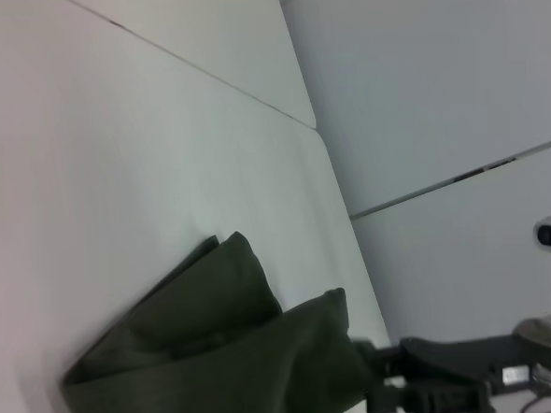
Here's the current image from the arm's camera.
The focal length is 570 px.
How far apart, point to point, are the surface at (181, 178) and the surface at (23, 233)? Report lengths in cm. roughly 17.4 centimeters
which is deeper the surface at (441, 201) or the surface at (259, 190) the surface at (441, 201)
Work out whether the surface at (60, 391) or the surface at (358, 211) is the more distant one. the surface at (358, 211)
Estimate, in the real 3D scene, the distance from the surface at (259, 190) to the surface at (60, 391). Report lengths in cm. roughly 34.0 centimeters
Estimate the camera's range to the surface at (247, 332). Report lengths in cm. roughly 42.5 centimeters
Depth of the surface at (23, 233) from the viewer? Report lengths in cm. roughly 30.7 centimeters
What's the depth to the surface at (181, 178)? Report lengths in cm. roughly 46.7 centimeters
